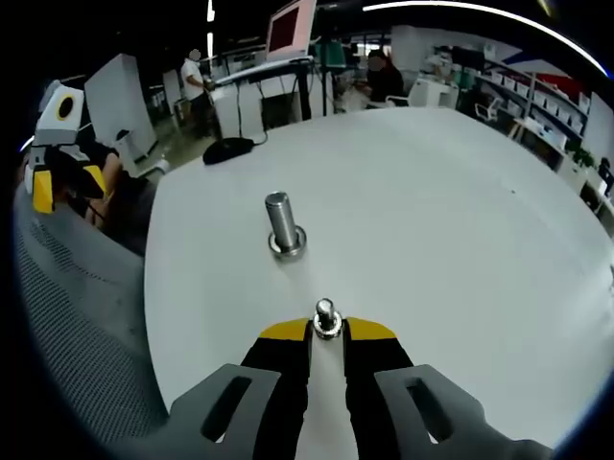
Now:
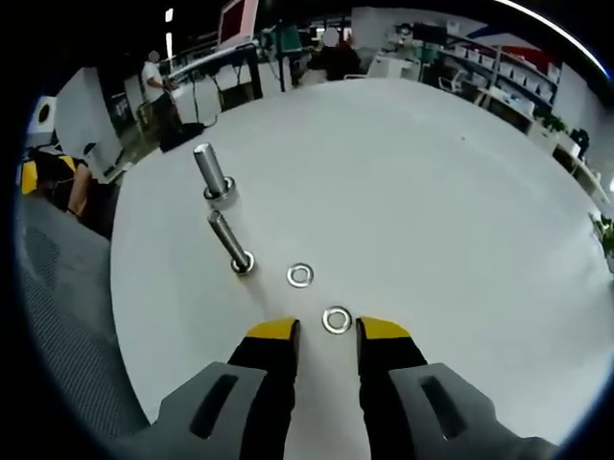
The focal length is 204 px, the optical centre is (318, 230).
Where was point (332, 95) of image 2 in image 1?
[387, 126]
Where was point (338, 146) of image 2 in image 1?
[406, 198]
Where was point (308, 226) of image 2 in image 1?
[384, 299]
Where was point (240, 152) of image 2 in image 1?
[300, 188]
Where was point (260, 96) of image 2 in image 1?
[309, 115]
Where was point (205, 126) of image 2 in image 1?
[255, 144]
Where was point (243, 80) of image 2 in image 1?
[287, 90]
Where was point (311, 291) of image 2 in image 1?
hidden
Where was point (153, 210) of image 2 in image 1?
[197, 239]
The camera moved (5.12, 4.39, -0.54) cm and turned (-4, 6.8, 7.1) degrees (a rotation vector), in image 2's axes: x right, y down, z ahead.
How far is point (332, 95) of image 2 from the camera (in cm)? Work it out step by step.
In image 1: (387, 126)
Lens distortion: too large to triangulate
Depth by eye ~ 45.0 cm
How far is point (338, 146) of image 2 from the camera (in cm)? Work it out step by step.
In image 1: (406, 198)
Lens distortion: too large to triangulate
Depth by eye ~ 26.1 cm
